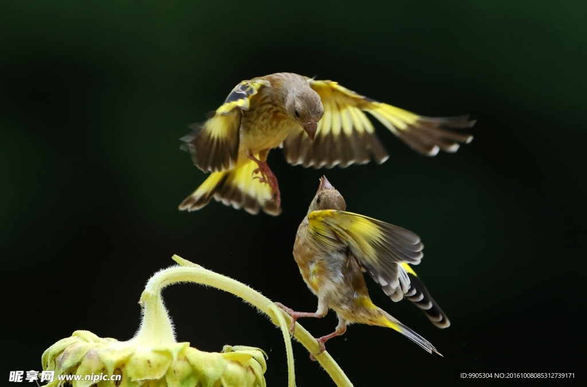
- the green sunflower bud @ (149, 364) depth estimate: 0.524 m
